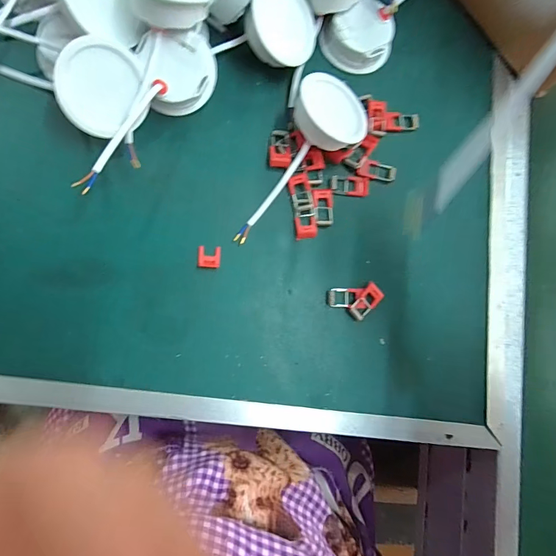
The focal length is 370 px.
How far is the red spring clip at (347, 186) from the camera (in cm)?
35.4
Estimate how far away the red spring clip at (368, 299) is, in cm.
34.1
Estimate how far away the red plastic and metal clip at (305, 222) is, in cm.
34.4
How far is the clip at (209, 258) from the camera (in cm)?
32.9
